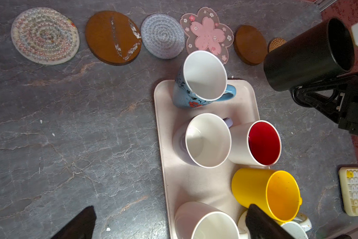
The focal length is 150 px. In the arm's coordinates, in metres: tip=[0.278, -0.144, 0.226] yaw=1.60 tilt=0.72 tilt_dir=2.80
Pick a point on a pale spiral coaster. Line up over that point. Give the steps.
Pale spiral coaster: at (45, 35)
Spot straight below the gripper: (137, 176)
Offset right in the picture: about -0.178 m
Offset up in the picture: about 0.243 m
Picture right, in the arm's axes = (cos(yaw), sin(yaw)) = (cos(1.60), sin(1.60)) = (-0.029, 1.000)
Picture up, in the arm's axes = (-sin(yaw), cos(yaw)) = (-1.000, -0.029)
Move = offset right * picture right + offset up * picture up = -0.178 * (-0.029, 1.000) + 0.243 * (-1.000, -0.029) = (-0.238, -0.185) m
New position = tip + move = (0.278, -0.144) + (-0.238, -0.185) = (0.040, -0.329) m
Length of the move = sqrt((-0.238)^2 + (-0.185)^2) = 0.301 m
Lined up before moving (within 0.02 m)? 0.301 >= 0.02, so no
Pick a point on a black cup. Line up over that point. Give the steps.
Black cup: at (308, 54)
Spot straight below the gripper: (137, 176)
Offset right in the picture: about 0.241 m
Offset up in the picture: about 0.179 m
Picture right, in the arm's axes = (cos(yaw), sin(yaw)) = (cos(1.60), sin(1.60)) = (-0.029, 1.000)
Picture up, in the arm's axes = (-sin(yaw), cos(yaw)) = (-1.000, -0.029)
Move = offset right * picture right + offset up * picture up = 0.241 * (-0.029, 1.000) + 0.179 * (-1.000, -0.029) = (-0.186, 0.236) m
New position = tip + move = (0.278, -0.144) + (-0.186, 0.236) = (0.092, 0.092) m
Length of the move = sqrt((-0.186)^2 + 0.236^2) = 0.300 m
Lined up before moving (within 0.02 m)? 0.300 >= 0.02, so no
